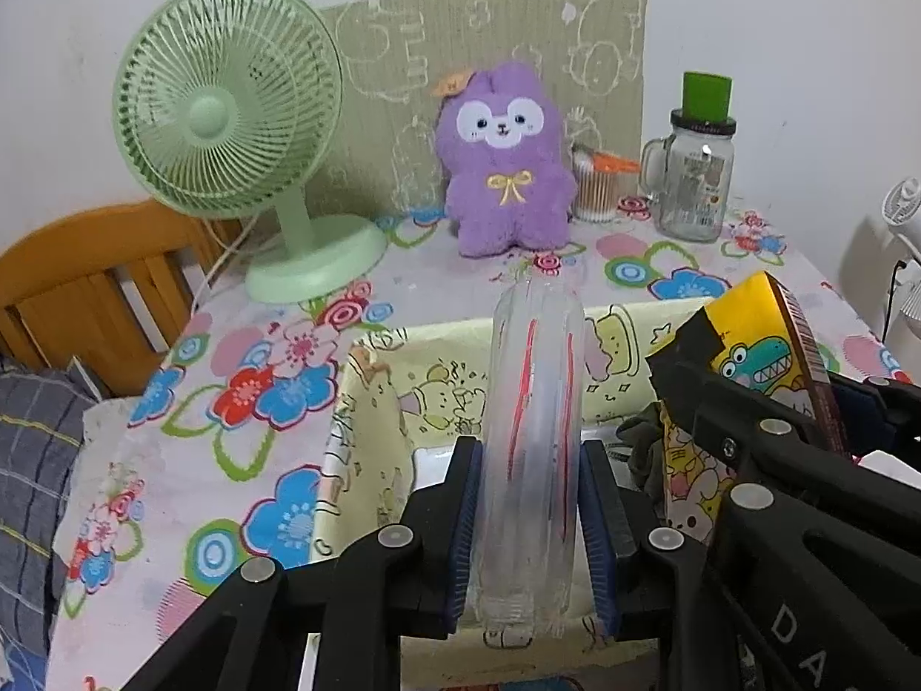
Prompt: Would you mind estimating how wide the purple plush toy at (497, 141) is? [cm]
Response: 11.9

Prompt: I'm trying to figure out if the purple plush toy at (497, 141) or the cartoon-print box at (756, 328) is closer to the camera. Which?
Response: cartoon-print box

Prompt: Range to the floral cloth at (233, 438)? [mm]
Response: 289

